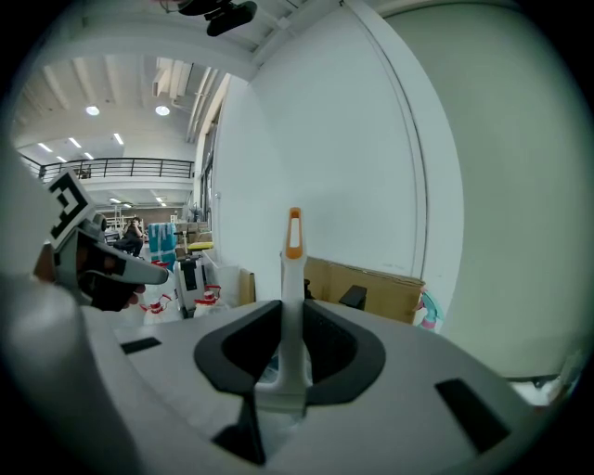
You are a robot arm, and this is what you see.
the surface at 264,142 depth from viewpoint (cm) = 83.2
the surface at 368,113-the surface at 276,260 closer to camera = surface at 368,113
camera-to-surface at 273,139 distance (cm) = 75.4
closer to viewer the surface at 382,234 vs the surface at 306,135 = surface at 382,234
